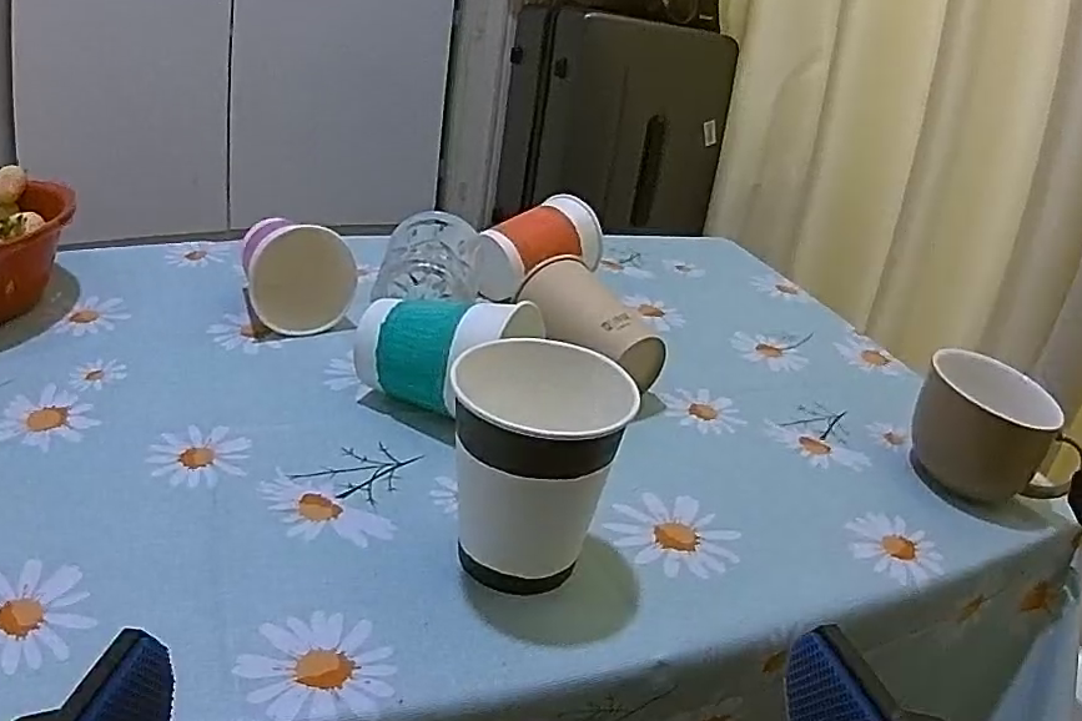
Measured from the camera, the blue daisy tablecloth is 32.8 cm away.
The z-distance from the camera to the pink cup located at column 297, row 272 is 48.8 cm.
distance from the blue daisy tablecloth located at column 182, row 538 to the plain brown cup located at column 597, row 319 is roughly 26.4 cm
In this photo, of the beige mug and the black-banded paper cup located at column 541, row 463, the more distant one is the beige mug.
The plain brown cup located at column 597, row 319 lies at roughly 45.3 cm from the camera.
